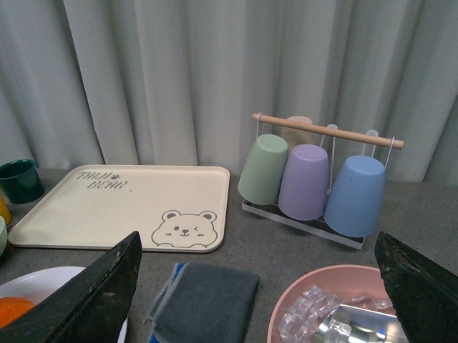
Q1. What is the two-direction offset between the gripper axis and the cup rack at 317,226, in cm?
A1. 14.5 cm right, then 25.9 cm down

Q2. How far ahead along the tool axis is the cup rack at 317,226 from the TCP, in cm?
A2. ~31.1 cm

